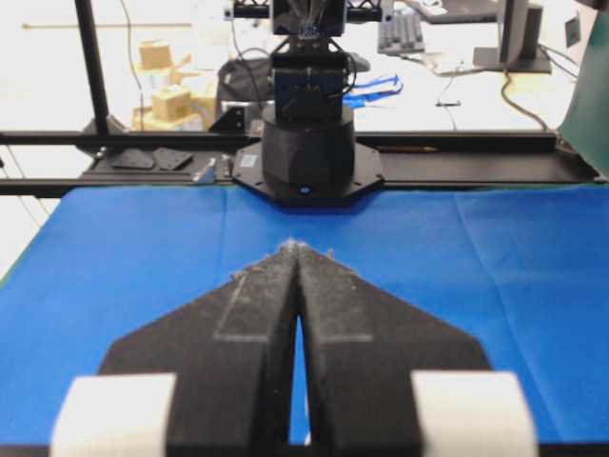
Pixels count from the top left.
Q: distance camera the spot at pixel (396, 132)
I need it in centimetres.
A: ~94.3 centimeters.
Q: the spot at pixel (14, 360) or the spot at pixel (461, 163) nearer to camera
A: The spot at pixel (14, 360).
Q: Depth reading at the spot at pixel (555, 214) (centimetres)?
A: ~74.7 centimeters.
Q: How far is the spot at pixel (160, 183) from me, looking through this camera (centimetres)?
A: ~82.2 centimeters.
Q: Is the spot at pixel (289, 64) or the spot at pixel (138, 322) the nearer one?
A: The spot at pixel (138, 322).
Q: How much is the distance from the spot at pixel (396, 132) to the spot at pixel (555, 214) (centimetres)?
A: ~28.6 centimeters.
